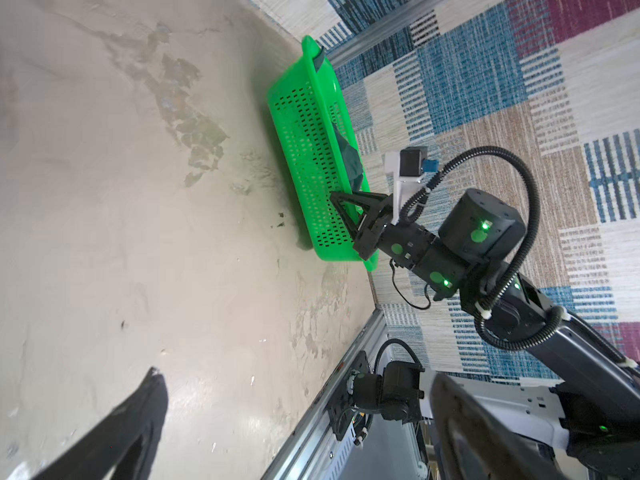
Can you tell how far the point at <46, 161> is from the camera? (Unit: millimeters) 207 millimeters
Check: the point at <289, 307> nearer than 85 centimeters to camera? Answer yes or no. Yes
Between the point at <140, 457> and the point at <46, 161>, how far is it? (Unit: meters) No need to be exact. 0.25 meters
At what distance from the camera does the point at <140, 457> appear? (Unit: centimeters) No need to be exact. 8 centimeters
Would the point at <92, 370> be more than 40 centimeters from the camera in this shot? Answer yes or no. No
